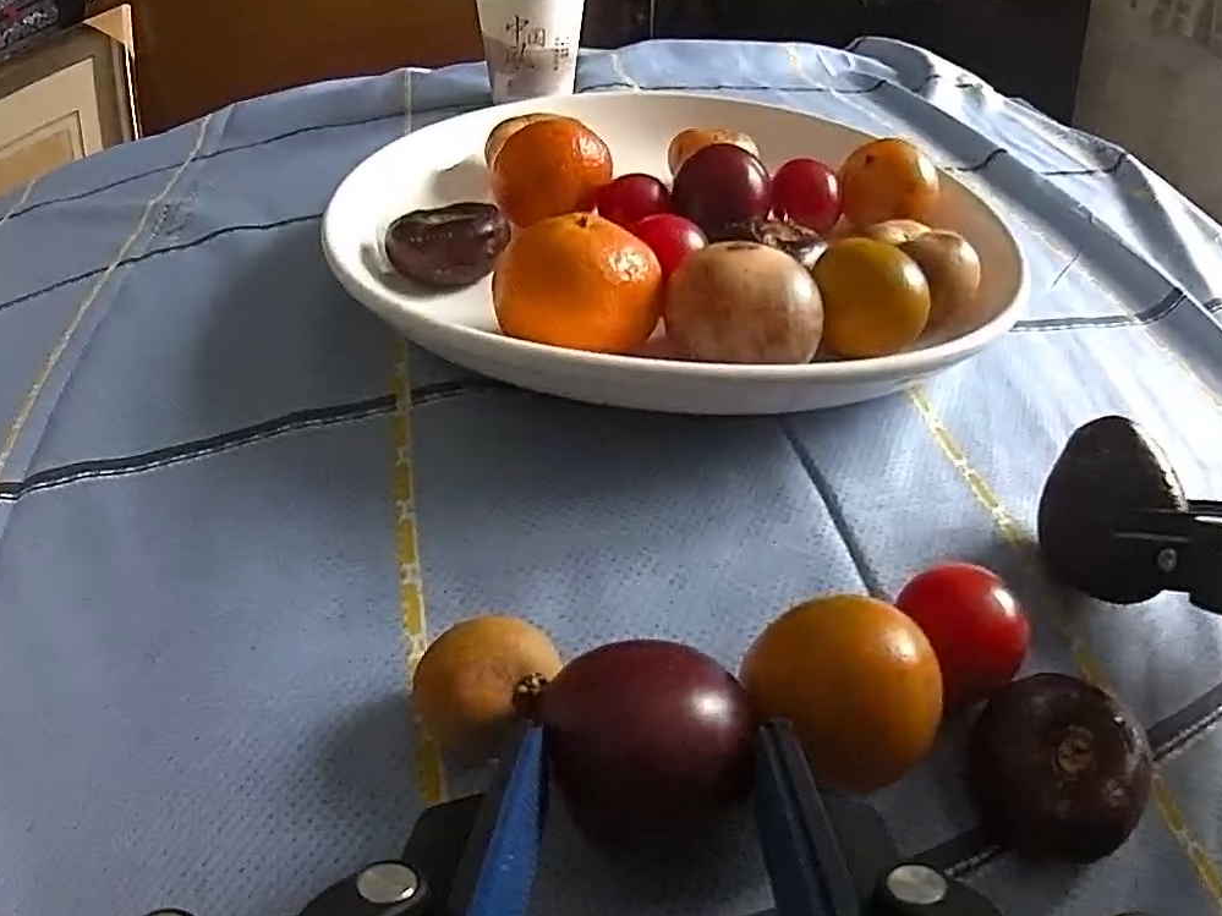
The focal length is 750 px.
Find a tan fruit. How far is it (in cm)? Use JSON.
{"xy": [483, 672], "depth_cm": 13.4}
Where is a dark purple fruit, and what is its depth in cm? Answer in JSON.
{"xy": [655, 739], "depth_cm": 11.3}
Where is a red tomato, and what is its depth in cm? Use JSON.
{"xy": [963, 619], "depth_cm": 14.4}
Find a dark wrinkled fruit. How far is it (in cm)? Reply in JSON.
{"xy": [1061, 766], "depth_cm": 12.9}
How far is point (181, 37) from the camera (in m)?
0.814
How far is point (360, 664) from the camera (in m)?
0.158
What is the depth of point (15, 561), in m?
0.169
